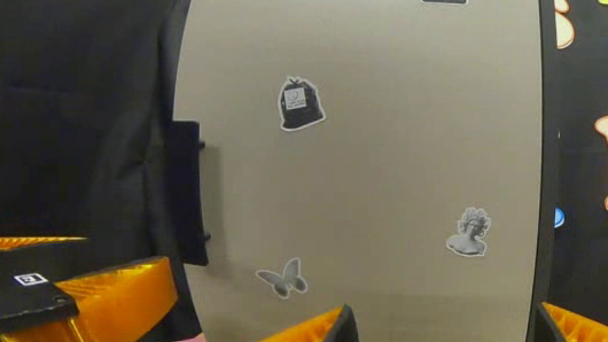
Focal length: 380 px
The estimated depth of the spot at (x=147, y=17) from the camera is 0.828 metres.
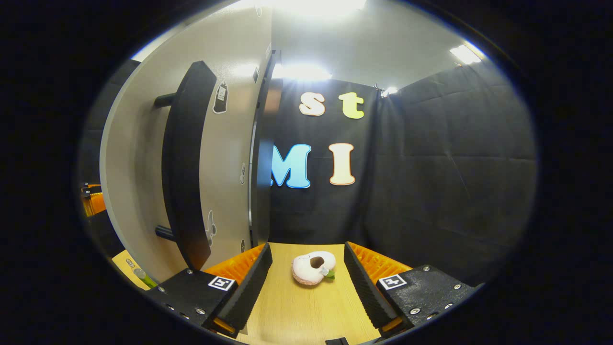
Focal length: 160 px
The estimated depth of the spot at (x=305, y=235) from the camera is 0.903 metres.
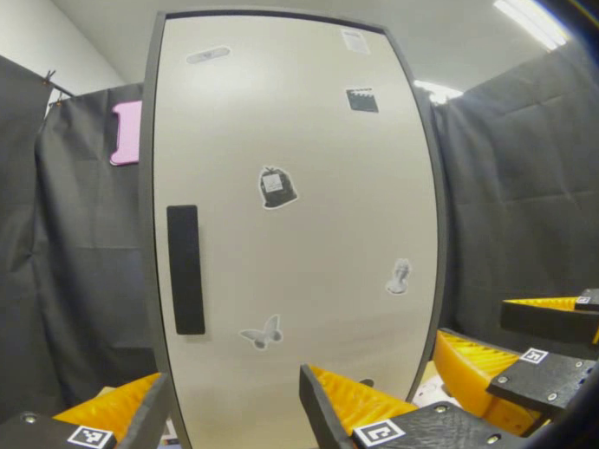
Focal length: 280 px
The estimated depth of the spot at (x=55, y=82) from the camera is 0.783 metres.
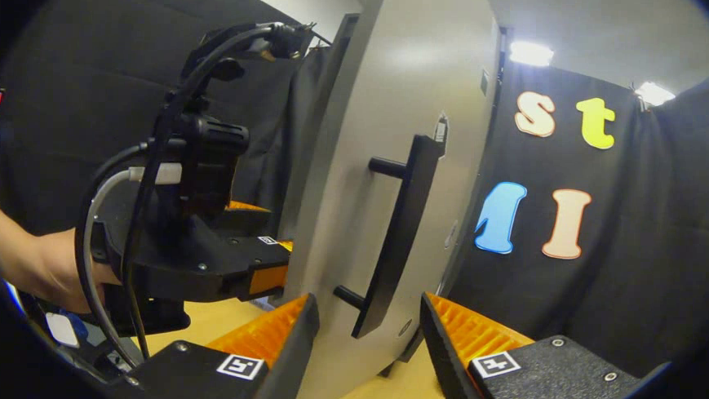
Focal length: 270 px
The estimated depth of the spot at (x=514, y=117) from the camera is 0.883 metres.
